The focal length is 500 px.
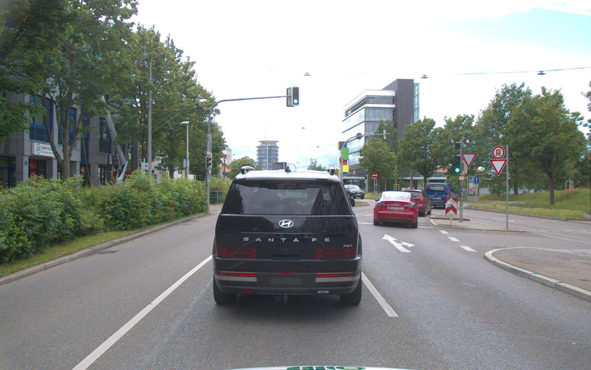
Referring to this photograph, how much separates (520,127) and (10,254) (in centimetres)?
4213

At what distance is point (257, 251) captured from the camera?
5.47m

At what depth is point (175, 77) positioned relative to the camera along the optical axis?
46609 mm

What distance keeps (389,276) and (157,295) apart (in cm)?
390

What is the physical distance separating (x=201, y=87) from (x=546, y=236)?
45.0 metres

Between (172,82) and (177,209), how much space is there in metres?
22.7

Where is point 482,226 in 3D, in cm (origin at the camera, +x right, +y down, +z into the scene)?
(836, 195, 2286)

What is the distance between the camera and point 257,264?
17.6 feet

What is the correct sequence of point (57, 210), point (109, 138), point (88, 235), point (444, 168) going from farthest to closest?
point (444, 168), point (109, 138), point (88, 235), point (57, 210)

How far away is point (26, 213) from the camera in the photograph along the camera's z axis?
1038cm

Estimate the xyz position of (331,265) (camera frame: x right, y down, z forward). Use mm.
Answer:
(337, 865, 5379)

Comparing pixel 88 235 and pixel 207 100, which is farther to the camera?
pixel 207 100

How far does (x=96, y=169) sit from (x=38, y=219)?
3201 cm

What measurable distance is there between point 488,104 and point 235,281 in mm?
60555

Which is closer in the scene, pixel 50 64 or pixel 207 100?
pixel 50 64

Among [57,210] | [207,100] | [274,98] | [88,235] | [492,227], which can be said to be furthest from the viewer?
[207,100]

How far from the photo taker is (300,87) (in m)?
26.1

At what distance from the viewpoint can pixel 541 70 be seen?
37541 mm

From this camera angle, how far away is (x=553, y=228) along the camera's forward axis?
2389cm

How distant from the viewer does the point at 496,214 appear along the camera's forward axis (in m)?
31.2

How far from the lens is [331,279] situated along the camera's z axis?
5386 mm

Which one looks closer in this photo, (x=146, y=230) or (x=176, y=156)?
(x=146, y=230)

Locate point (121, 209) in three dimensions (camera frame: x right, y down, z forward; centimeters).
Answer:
(-557, 81, 1547)
